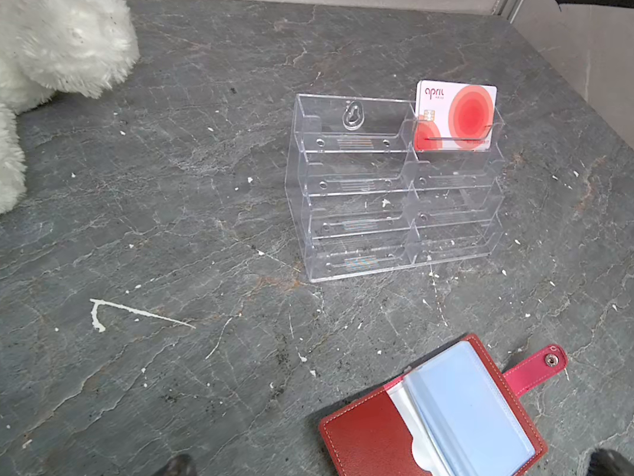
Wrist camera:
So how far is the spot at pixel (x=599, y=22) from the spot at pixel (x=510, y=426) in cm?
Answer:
approx. 71.2 cm
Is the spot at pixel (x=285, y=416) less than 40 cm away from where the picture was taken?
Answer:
yes
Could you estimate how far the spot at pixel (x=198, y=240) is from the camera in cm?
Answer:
approx. 34.8 cm
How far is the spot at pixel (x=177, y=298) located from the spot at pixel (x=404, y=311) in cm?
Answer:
approx. 17.8 cm
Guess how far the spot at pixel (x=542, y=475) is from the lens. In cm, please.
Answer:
approx. 27.3 cm
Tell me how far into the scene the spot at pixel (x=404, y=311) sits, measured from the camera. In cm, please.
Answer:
approx. 33.8 cm
